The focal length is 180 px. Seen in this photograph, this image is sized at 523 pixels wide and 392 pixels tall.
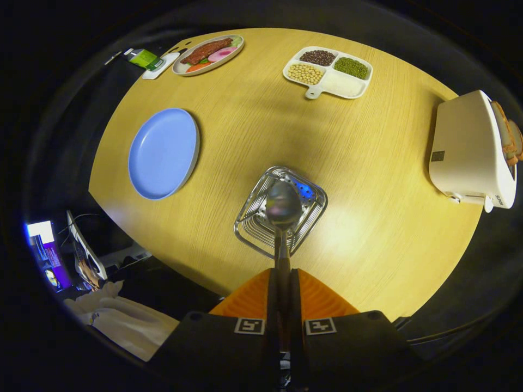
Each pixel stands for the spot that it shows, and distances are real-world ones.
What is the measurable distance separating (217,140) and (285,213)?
215 mm

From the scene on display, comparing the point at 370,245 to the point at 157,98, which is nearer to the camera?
the point at 370,245

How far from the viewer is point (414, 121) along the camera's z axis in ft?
0.718

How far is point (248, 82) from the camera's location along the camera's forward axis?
29.4 centimetres

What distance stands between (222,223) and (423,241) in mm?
384

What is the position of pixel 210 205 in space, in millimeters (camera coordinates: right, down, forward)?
(-93, 19, 315)

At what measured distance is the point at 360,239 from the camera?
0.254 metres

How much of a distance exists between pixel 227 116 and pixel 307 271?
1.164 feet

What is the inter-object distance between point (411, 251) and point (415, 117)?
30.7 cm

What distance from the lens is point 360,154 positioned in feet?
0.826

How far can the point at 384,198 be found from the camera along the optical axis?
0.797ft

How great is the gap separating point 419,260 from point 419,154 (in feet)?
0.783

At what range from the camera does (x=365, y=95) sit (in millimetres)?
242

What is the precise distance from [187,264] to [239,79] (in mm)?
458

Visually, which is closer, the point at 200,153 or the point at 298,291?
the point at 298,291

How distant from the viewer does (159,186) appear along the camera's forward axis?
0.336 m

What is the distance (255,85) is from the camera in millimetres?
291

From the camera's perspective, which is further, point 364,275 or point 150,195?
point 150,195

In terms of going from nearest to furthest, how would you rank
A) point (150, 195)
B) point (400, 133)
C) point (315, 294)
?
point (315, 294), point (400, 133), point (150, 195)

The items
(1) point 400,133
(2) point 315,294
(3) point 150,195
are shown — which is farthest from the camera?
(3) point 150,195

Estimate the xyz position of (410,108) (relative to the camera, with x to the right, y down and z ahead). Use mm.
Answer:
(284, -209, 219)

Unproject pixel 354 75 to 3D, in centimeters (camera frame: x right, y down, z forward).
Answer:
(16.6, -27.4, 23.3)

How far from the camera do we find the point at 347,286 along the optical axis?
0.850ft
